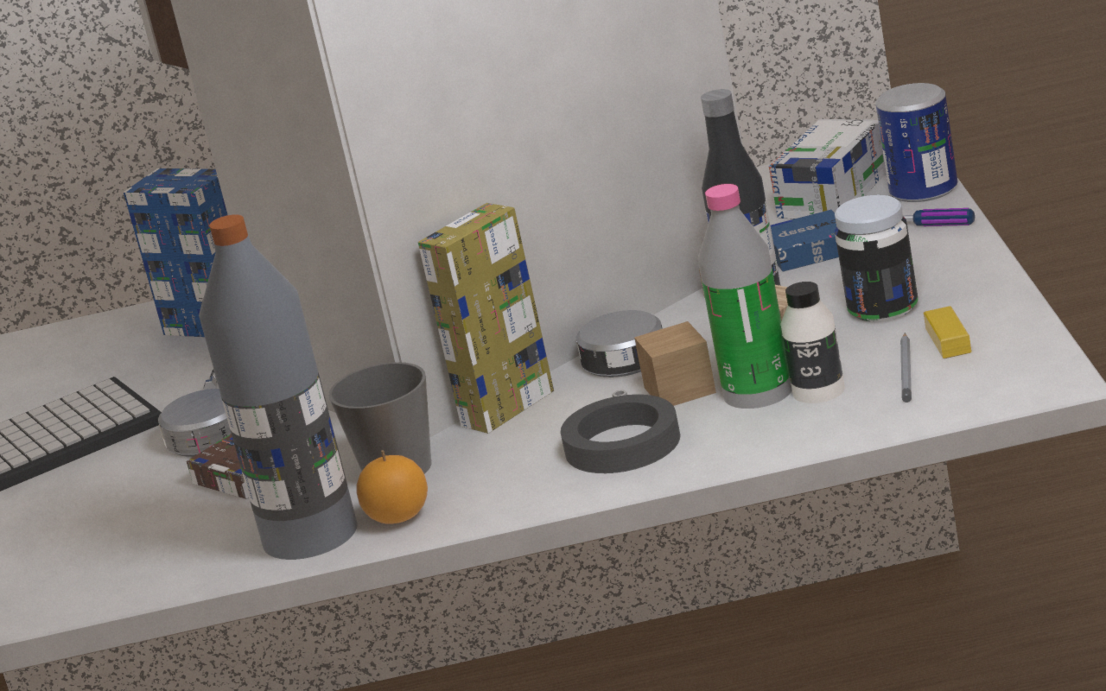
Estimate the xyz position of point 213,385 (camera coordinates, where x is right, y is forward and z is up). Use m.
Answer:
(-0.349, 2.692, -0.041)

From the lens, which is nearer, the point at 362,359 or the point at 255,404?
the point at 255,404

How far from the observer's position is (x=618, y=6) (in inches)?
100.05

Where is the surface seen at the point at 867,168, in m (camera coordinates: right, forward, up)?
(0.340, 2.831, 0.191)

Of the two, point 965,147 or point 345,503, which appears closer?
point 345,503

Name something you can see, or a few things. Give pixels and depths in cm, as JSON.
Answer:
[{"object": "screwdriver", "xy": [942, 217], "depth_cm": 270.8}, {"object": "box", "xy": [486, 316], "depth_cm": 245.6}]

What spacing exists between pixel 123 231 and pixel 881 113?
962 mm

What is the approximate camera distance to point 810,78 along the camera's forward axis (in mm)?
3179

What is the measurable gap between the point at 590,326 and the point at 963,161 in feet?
7.347

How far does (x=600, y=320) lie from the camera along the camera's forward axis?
2585 millimetres

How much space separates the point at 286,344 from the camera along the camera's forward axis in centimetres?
225.3

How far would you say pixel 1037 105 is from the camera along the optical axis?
4.852 metres

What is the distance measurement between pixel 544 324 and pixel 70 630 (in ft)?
1.852

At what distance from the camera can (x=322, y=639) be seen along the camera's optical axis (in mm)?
3418

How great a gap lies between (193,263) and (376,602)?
0.762 m

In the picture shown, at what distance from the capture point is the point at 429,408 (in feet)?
8.179

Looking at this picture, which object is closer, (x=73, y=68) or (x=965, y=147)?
(x=73, y=68)

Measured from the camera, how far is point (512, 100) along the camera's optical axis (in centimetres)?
248.1
